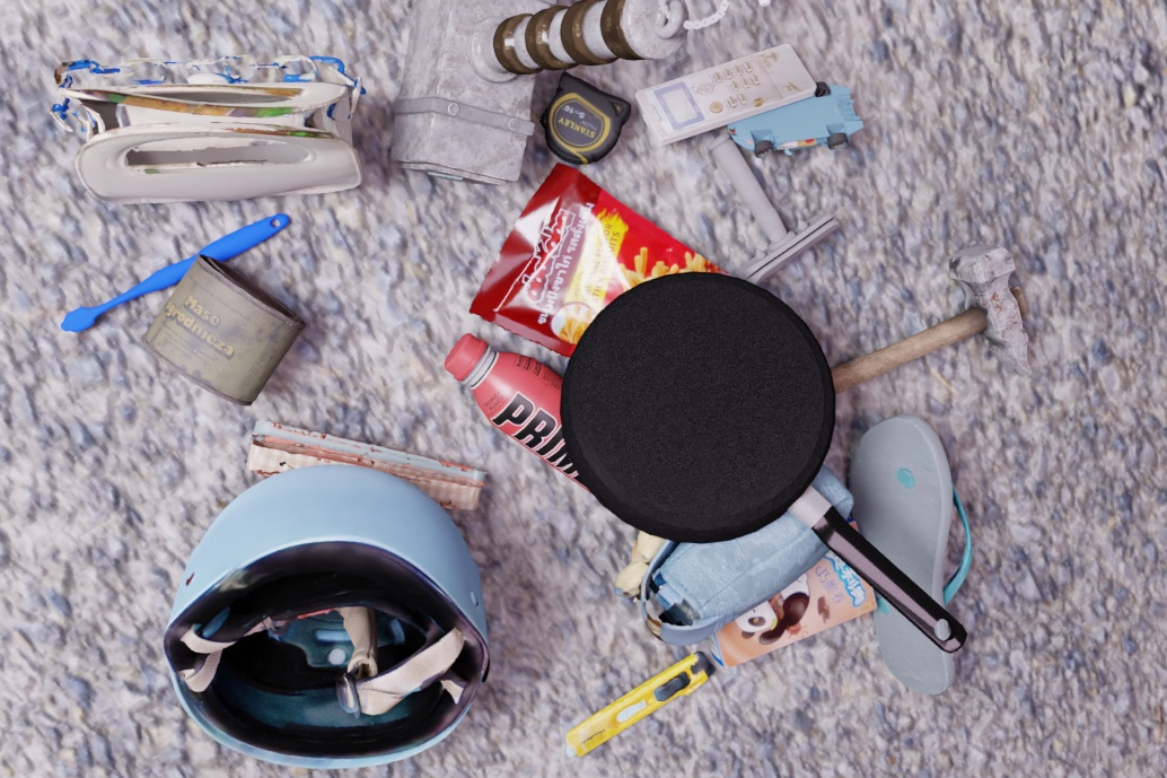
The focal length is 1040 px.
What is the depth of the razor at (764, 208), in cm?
83.7
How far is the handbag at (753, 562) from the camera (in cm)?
82.2
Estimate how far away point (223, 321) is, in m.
0.710
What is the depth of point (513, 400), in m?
0.790
